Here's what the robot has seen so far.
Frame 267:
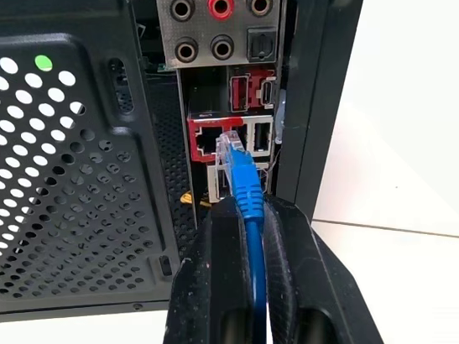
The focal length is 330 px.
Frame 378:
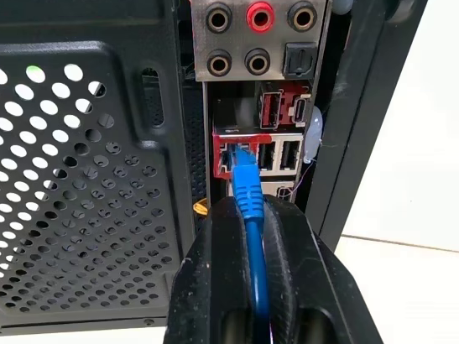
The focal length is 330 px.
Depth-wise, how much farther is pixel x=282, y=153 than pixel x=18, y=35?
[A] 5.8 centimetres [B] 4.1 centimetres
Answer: [B]
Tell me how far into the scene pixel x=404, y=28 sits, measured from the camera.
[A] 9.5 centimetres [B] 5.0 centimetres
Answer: [A]
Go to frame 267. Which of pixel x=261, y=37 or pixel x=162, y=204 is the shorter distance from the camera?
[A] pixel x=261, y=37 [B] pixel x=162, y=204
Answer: [A]
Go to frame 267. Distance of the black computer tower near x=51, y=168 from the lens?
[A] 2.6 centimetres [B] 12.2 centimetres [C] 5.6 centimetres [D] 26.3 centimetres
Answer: [B]
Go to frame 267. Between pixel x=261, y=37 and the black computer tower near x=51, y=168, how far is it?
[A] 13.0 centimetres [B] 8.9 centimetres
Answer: [B]
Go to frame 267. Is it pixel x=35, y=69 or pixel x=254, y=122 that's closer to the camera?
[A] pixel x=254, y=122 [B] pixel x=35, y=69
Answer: [B]
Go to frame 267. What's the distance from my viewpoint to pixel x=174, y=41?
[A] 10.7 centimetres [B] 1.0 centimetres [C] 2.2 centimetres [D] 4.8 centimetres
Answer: [A]
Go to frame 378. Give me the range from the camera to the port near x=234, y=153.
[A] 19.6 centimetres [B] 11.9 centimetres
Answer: [B]
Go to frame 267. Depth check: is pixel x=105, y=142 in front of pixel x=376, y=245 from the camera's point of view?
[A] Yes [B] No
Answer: [A]
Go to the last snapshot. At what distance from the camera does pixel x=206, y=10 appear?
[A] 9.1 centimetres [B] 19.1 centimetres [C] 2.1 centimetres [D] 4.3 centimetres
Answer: [A]
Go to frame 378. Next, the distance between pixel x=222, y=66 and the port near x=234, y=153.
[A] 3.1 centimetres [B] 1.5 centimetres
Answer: [A]
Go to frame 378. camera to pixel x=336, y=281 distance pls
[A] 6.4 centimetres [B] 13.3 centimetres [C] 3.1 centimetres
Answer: [A]
